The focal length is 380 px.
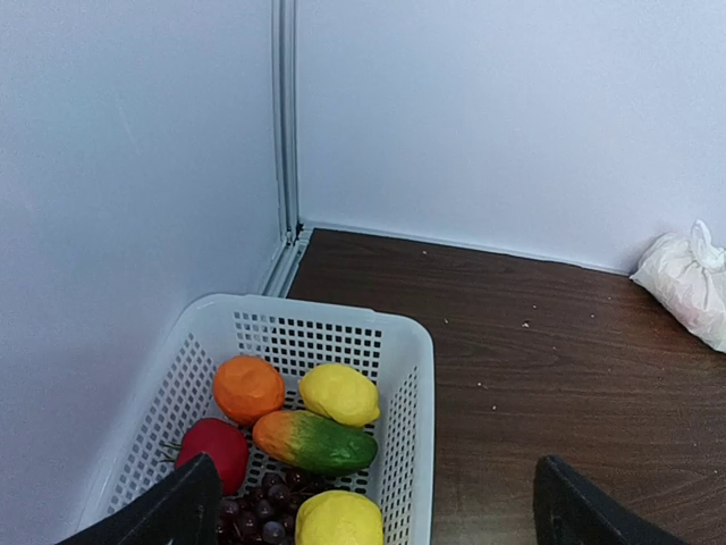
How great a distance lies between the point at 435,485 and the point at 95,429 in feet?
1.071

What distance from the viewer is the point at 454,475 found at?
36.7cm

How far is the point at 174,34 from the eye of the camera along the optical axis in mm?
260

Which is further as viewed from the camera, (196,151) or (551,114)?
(551,114)

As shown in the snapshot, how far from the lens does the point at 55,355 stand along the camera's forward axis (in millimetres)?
197

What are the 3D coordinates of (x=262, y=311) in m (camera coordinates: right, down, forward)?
(-0.118, 0.030, 0.395)

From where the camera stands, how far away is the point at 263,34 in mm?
441

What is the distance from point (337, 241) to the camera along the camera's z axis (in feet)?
2.155

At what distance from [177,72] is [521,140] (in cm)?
50.4

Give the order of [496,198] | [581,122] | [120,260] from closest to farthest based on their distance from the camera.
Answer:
[120,260]
[581,122]
[496,198]

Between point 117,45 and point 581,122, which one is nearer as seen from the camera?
point 117,45

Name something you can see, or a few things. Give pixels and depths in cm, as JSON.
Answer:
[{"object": "lemon", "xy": [338, 393], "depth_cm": 36.5}, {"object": "red apple", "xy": [216, 449], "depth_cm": 29.8}, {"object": "green-orange mango", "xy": [314, 441], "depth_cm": 32.8}, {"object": "orange", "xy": [247, 386], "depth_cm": 36.6}, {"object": "white slatted basket", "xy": [329, 312], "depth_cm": 38.9}]

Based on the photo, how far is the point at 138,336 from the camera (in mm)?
302

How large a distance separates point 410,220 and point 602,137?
14.80 inches

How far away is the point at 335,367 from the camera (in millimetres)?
386

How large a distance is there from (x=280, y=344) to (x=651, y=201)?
689 mm

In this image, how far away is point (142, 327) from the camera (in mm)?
308

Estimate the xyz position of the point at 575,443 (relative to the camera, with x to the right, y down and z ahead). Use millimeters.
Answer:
(248, 195, 394)
